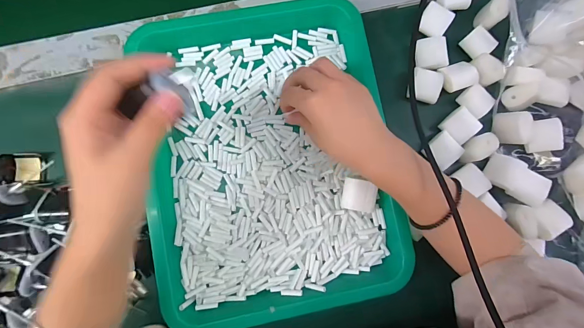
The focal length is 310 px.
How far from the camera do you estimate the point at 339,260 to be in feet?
1.103

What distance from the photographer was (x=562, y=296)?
23.3cm

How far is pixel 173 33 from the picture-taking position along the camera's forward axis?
34.2cm

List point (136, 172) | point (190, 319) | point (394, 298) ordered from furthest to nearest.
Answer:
1. point (394, 298)
2. point (190, 319)
3. point (136, 172)

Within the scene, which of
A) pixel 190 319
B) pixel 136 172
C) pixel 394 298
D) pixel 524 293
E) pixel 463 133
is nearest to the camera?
pixel 136 172

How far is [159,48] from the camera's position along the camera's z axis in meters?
0.346

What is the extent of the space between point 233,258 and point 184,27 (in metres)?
0.261

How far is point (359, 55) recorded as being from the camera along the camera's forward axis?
1.124 ft

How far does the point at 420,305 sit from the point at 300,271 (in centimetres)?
16.5

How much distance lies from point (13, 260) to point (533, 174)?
0.561m

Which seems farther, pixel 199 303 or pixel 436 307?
pixel 436 307

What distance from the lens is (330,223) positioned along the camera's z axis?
1.106 ft

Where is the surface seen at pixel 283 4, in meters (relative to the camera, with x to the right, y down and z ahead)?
(-0.009, -0.183, 0.347)

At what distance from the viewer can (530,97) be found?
0.329 m

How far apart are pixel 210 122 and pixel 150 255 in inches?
5.93

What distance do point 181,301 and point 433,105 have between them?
1.159 feet

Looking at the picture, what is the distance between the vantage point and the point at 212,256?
0.329 m

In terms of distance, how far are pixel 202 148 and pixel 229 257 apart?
0.123m

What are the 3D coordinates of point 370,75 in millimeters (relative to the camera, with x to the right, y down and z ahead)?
(88, -99, 335)

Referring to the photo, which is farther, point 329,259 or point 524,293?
point 329,259

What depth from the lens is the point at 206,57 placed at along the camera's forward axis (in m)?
0.357

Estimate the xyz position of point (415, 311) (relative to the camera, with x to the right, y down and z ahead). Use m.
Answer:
(0.153, 0.181, 0.377)
